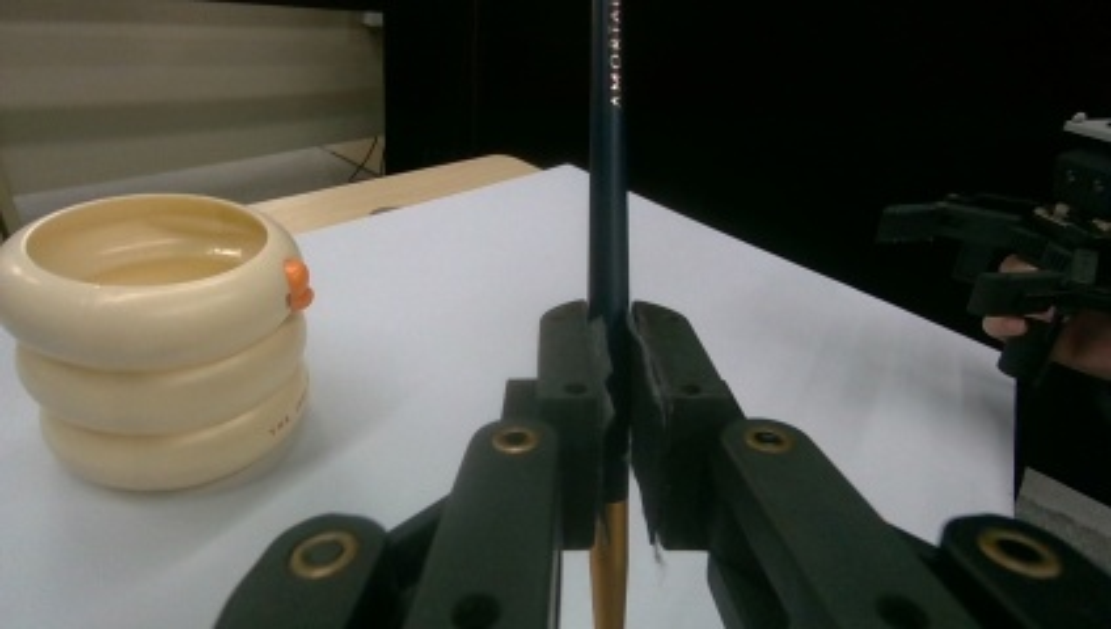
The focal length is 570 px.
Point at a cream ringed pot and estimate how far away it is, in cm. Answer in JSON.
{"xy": [155, 294], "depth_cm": 19.6}
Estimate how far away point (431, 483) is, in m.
0.272
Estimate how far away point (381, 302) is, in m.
0.386
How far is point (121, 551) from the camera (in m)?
0.216
